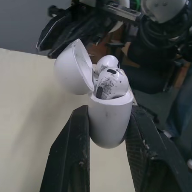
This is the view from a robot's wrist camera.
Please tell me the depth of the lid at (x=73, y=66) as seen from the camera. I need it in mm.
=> Looks like 73 mm.
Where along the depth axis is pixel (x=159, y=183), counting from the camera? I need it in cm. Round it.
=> 6 cm.
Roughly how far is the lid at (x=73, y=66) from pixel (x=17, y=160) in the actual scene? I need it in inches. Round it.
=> I get 6 in.
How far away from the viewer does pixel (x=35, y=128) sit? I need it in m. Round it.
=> Approximately 0.24 m.
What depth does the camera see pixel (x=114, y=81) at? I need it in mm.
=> I'd say 73 mm.
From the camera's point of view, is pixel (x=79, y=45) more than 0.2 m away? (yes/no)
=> No.
